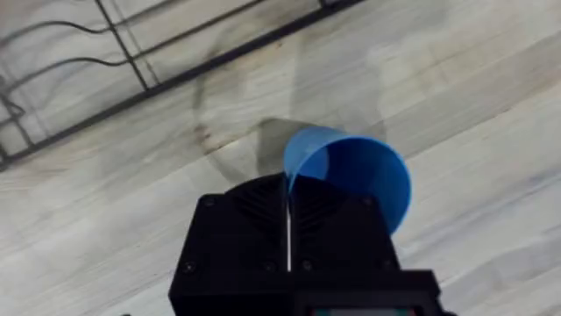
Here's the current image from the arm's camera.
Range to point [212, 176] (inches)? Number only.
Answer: 11.8
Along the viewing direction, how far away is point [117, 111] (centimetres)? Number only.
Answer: 28.0
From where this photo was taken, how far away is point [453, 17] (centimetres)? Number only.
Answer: 28.3
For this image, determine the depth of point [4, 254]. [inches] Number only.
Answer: 11.9
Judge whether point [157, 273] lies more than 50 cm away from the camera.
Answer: No
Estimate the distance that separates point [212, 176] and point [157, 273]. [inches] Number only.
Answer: 4.5
